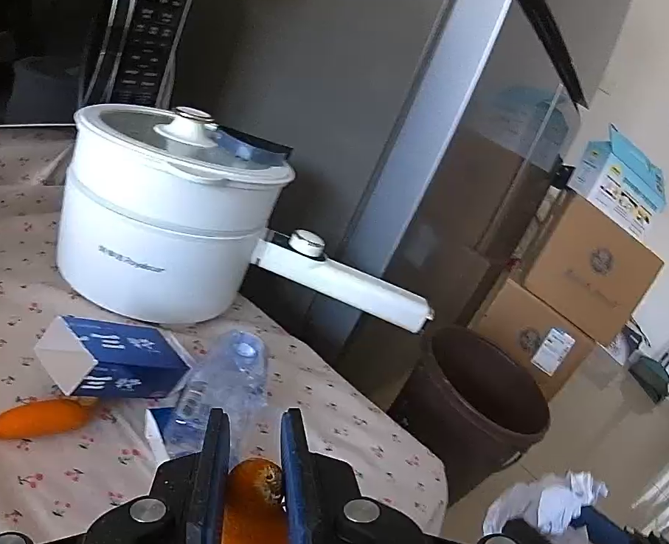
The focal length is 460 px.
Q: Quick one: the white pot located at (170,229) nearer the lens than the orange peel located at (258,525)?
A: no
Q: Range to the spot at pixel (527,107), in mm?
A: 665 millimeters
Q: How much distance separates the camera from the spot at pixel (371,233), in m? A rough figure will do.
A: 0.59 meters
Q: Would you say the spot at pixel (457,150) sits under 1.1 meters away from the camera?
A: yes
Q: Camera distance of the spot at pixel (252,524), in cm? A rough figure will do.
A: 9 centimeters
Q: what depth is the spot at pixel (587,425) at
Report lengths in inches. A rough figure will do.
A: 54 inches
